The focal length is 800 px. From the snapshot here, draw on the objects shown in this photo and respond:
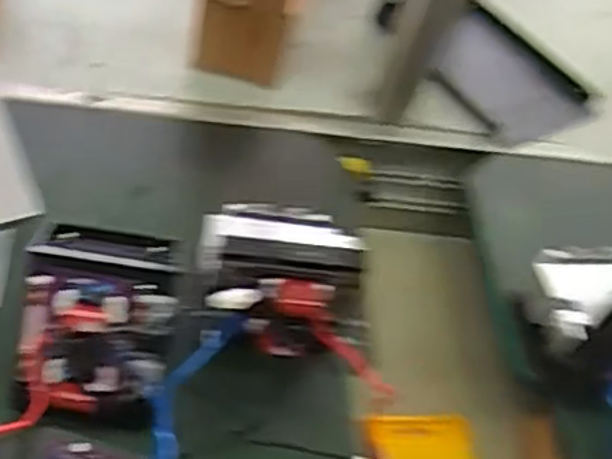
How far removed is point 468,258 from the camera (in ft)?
2.881

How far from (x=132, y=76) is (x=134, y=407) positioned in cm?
38.7

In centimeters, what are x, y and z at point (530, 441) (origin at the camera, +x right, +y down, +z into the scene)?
(18.6, 18.1, 75.8)

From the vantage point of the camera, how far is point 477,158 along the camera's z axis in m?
0.882

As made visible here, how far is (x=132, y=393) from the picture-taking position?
0.562 m

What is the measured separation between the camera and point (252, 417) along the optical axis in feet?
1.940

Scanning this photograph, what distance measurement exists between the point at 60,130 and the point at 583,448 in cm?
51.2

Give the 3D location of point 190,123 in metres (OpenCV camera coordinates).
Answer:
(-0.116, -0.106, 0.795)

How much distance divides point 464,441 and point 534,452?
6.2 cm

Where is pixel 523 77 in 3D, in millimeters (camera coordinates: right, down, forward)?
(244, -178, 978)

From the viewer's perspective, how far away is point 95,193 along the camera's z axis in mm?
684

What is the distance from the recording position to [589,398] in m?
0.672

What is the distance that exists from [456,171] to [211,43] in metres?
0.291

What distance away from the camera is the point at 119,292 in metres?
0.546

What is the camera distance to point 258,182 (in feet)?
2.585

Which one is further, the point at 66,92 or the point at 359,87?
the point at 359,87

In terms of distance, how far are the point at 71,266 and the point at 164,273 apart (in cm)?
6.5

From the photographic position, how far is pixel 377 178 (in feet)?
2.817

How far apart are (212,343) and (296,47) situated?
1.563 ft
